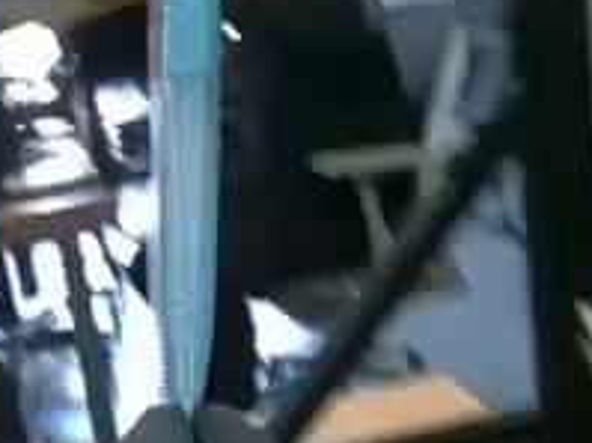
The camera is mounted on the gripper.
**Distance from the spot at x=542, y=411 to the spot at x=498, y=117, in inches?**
7

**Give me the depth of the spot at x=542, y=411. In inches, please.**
24

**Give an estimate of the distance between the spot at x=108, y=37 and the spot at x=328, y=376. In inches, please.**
15

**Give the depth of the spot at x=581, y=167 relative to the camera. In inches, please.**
22

